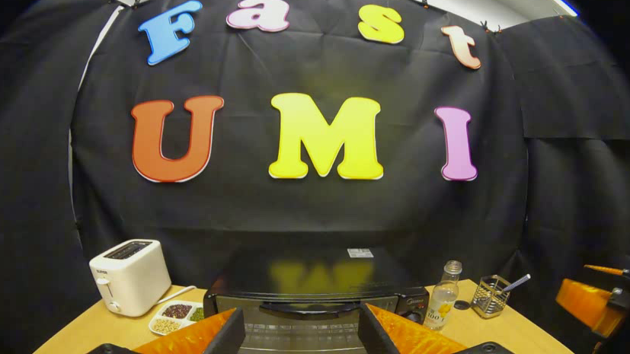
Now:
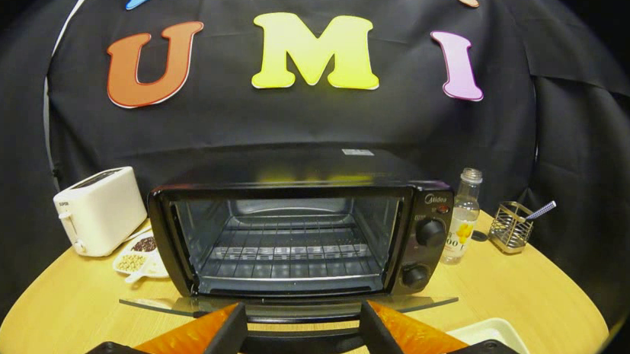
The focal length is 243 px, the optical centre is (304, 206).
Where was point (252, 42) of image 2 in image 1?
[269, 126]
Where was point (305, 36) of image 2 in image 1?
[318, 123]
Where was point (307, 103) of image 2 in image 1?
[318, 193]
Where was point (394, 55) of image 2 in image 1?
[399, 140]
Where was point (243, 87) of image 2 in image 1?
[260, 173]
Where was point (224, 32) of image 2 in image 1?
[243, 112]
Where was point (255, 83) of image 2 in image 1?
[272, 172]
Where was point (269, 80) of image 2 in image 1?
[284, 170]
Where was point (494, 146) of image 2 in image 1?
[486, 218]
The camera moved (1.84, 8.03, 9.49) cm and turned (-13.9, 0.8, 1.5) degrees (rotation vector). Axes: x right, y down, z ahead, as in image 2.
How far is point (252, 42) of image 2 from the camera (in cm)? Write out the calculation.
In image 1: (269, 126)
Lens distortion: too large to triangulate
Depth by eye ≈ 46.9 cm
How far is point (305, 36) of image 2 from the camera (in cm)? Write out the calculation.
In image 1: (318, 123)
Lens distortion: too large to triangulate
Depth by eye ≈ 47.5 cm
